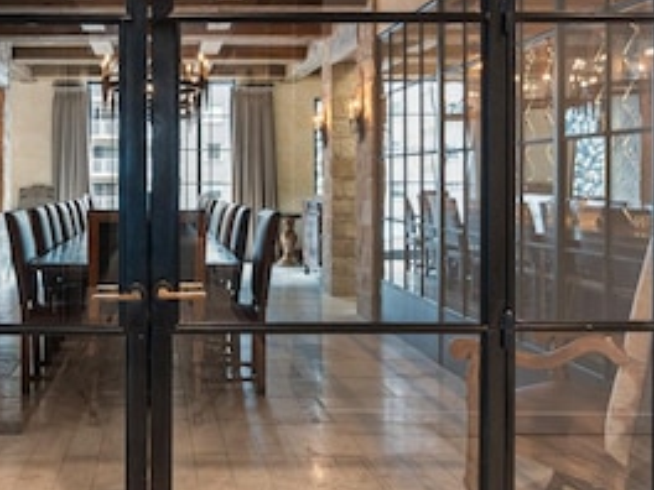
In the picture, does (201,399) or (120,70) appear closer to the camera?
(120,70)

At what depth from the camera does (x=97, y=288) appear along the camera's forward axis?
2.23m

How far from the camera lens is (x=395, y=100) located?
2527mm

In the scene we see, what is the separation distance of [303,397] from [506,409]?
1589 mm

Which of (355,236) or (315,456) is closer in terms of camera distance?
(355,236)

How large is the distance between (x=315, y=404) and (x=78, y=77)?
2.07 m

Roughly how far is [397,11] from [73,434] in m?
2.08

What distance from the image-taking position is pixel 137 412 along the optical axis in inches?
82.5

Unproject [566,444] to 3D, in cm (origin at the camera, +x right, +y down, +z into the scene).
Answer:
(71, 61, 284)

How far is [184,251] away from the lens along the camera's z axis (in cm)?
217

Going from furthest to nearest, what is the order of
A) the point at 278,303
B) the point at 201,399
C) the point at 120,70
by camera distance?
the point at 201,399 > the point at 278,303 > the point at 120,70

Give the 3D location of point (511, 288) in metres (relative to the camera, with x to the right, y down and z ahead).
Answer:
(0.44, 0.11, 2.26)

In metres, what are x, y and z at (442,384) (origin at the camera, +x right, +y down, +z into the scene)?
(0.37, 0.48, 3.06)

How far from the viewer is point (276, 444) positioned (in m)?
3.52

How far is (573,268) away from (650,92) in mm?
882

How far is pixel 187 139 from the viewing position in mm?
2160

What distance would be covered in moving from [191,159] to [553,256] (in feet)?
4.86

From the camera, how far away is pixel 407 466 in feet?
11.3

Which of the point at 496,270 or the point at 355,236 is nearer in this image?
the point at 496,270

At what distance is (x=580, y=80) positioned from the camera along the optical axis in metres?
3.23

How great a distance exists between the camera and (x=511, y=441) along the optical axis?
7.42 ft

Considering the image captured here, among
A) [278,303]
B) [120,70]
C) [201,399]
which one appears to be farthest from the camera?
[201,399]

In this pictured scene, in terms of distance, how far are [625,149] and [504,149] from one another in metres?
0.97
